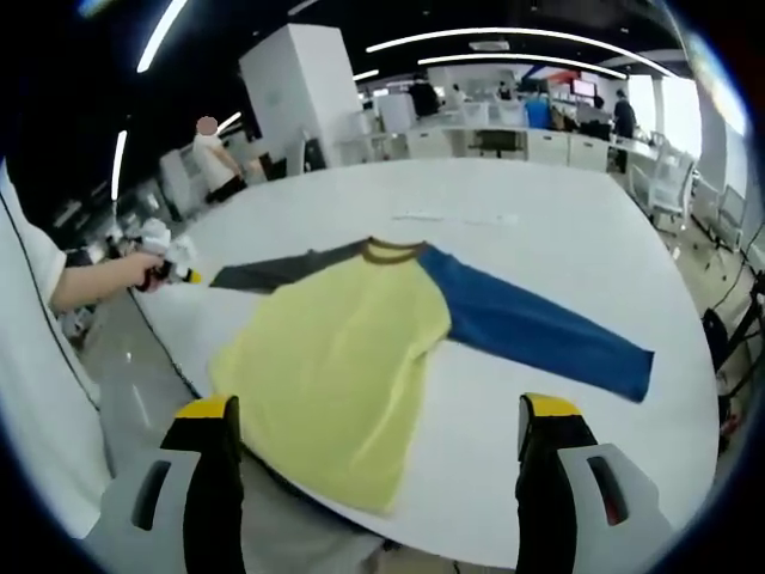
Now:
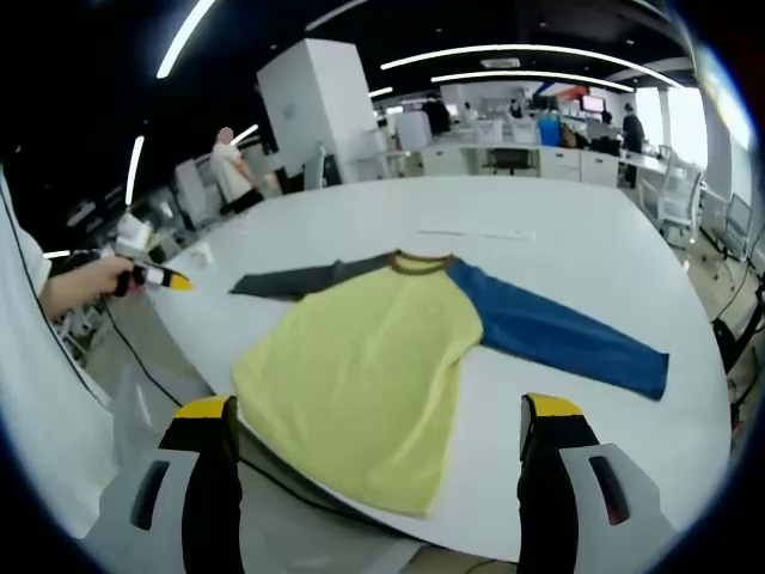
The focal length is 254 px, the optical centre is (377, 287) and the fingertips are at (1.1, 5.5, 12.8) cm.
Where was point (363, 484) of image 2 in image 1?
[328, 481]
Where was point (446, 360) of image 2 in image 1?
[410, 355]
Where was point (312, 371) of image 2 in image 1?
[282, 366]
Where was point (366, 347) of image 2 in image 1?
[334, 341]
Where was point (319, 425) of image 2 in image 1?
[287, 420]
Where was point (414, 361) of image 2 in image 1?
[379, 356]
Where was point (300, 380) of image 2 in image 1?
[271, 375]
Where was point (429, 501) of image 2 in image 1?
[390, 499]
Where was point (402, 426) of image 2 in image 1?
[365, 422]
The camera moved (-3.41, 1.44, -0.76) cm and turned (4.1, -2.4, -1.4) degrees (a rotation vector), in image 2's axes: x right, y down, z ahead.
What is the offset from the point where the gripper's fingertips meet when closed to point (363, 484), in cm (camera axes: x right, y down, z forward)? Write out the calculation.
Match in image 1: (328, 481)
Lens distortion: too large to triangulate
Estimated depth ≈ 20.1 cm
Right of the camera ≈ -1.4 cm
Down from the camera ≈ 20.1 cm
From the fingertips = (right, down, depth) − fingertips = (-1.4, 20.1, 20.1) − (1.1, 5.5, 12.8) = (-2.5, 14.6, 7.3) cm
Between the fingers? no
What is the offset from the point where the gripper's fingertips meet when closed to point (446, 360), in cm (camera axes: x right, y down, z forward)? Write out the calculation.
Match in image 1: (410, 355)
Lens distortion: too large to triangulate
Estimated depth ≈ 29.8 cm
Right of the camera ≈ 8.5 cm
Down from the camera ≈ 9.1 cm
From the fingertips = (right, down, depth) − fingertips = (8.5, 9.1, 29.8) − (1.1, 5.5, 12.8) = (7.4, 3.6, 17.0) cm
Between the fingers? no
